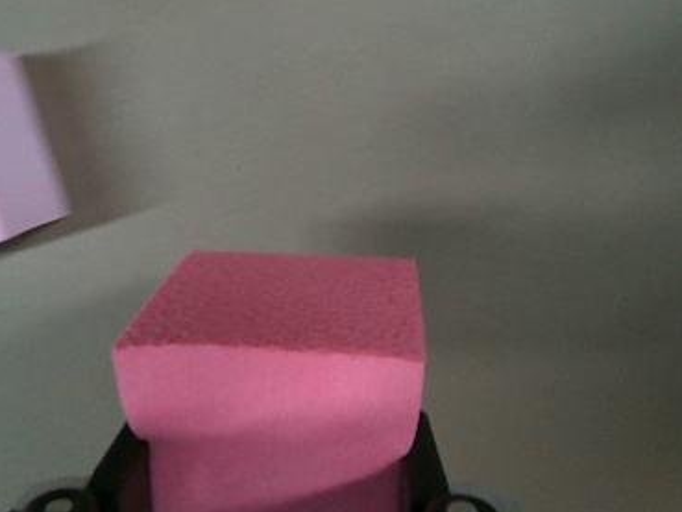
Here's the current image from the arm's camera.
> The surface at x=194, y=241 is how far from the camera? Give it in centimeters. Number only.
27
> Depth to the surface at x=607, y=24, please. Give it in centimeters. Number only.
26
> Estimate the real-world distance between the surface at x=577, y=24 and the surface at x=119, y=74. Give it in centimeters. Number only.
17
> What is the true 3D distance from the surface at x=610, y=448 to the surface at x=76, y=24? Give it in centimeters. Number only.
26
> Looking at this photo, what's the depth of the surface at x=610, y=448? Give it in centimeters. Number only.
29
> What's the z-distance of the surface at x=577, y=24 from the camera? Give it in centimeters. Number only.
26
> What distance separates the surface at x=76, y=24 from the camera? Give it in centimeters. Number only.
26
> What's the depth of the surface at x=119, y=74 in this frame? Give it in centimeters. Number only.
26
